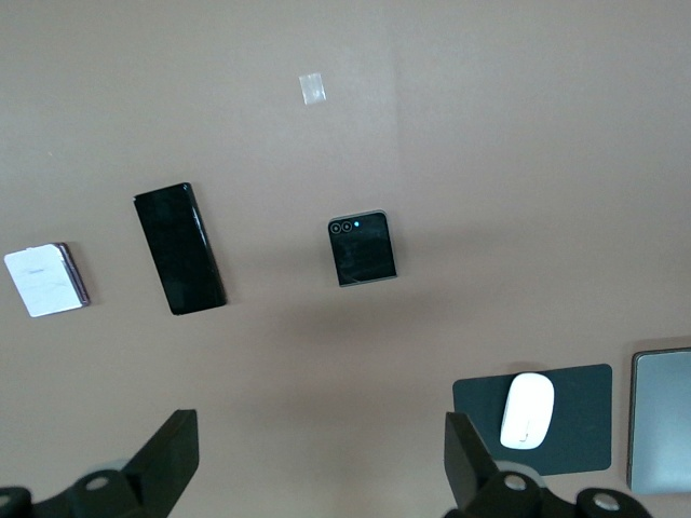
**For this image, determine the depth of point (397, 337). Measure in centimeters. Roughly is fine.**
54 centimetres

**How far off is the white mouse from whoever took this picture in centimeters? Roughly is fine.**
53 centimetres

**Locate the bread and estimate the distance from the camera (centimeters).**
not found

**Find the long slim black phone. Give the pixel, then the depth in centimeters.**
(179, 247), 51 centimetres

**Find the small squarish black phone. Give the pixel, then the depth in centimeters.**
(361, 249), 50 centimetres

